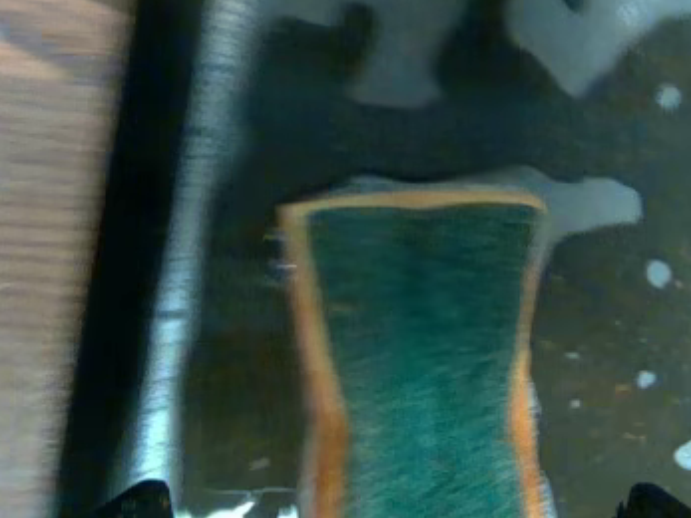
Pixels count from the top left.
<question>How far is the surface at column 496, row 16 located from the surface at column 74, row 92 (centimeters)? Reply in plain English.</question>
<answer>That's roughly 10.1 cm.</answer>
<question>From this vantage point, how far off is the surface at column 58, row 92 (centimeters)? Reply in plain English.</question>
<answer>Its depth is about 15.8 cm.</answer>
<question>Is the surface at column 502, row 14 in excess of 20 cm from the lens?</question>
<answer>no</answer>
<question>What's the camera's distance to the surface at column 496, row 16 (centimeters)? Reply in plain English.</question>
<answer>It's roughly 15.5 cm from the lens.</answer>
<question>Checking: how far is the surface at column 74, row 92 from my camera right now (centimeters)? Reply in plain English.</question>
<answer>The surface at column 74, row 92 sits about 15.8 cm away.</answer>
